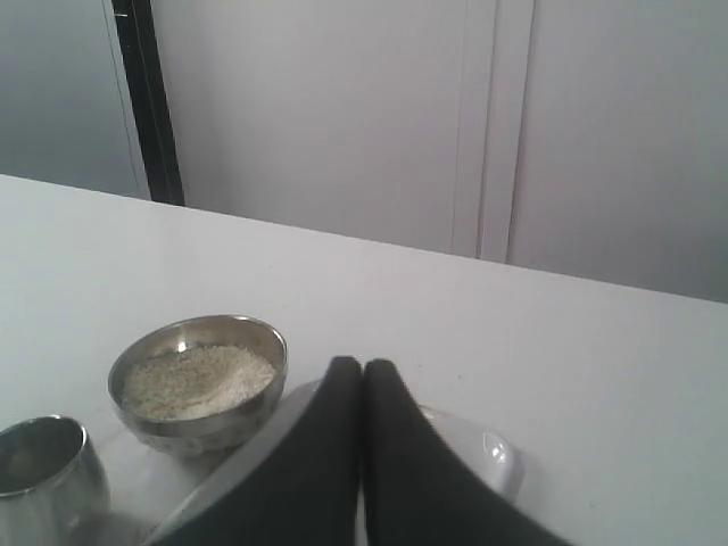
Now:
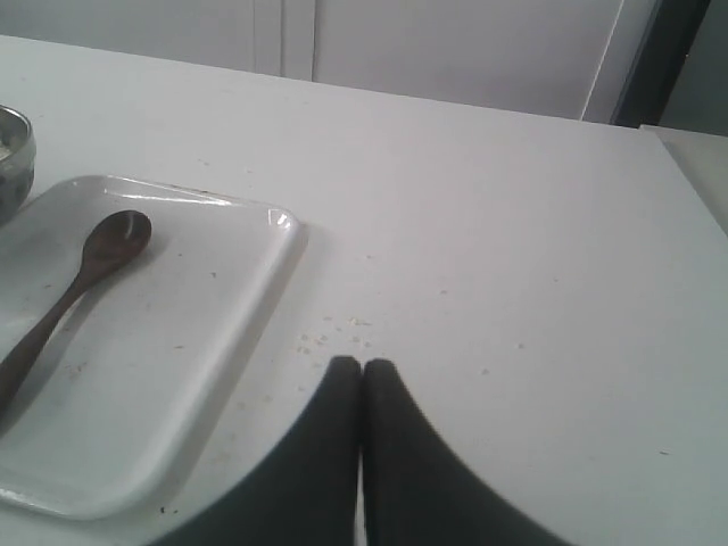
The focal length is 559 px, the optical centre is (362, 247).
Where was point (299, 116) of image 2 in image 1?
[510, 312]
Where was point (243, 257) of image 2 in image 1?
hidden
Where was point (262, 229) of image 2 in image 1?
[477, 457]
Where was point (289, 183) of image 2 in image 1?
[503, 399]
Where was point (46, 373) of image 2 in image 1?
out of view
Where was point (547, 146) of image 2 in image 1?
out of view
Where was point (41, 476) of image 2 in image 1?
out of view
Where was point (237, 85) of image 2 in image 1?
[449, 272]
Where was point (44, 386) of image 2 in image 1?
out of view
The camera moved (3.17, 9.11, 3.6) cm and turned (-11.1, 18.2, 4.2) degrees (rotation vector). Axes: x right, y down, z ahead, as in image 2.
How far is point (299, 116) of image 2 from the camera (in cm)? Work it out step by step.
In image 1: (510, 312)
Lens distortion: small
Corrected for the turn = (510, 312) rotated by (11.1, -18.2, -4.2) degrees = (329, 198)
Shift in y = 198 − 116 = 82 px
Pixels from centre = 198 − 247 = -49 px
Depth = (focal length × move down − pixels from centre × move ahead) ÷ shift = (559 × 9.11 − (-49) × 3.6) ÷ 82 = (5092.49 − (-176.4)) ÷ 82 = 5268.89 ÷ 82 = 64.3 cm
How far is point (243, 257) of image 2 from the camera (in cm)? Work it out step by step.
In image 1: hidden, so can't triangulate
Depth by eye ≈ 41.9 cm
